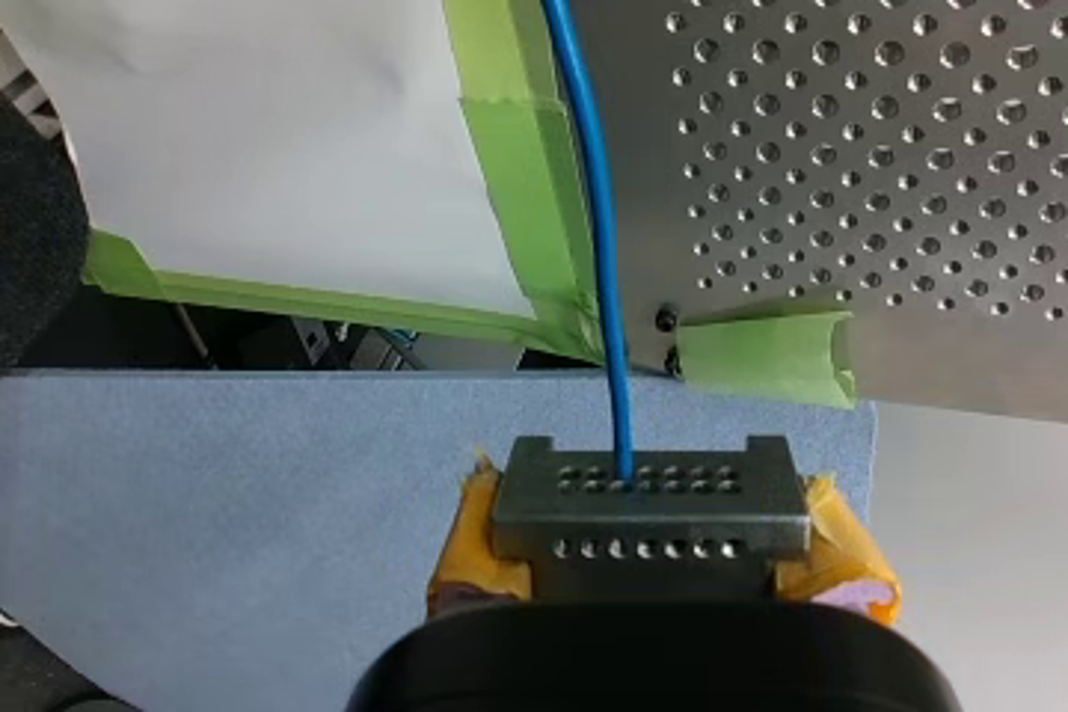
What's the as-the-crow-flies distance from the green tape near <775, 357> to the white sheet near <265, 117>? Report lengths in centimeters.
25.2 cm

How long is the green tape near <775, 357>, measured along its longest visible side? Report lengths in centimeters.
7.7 cm

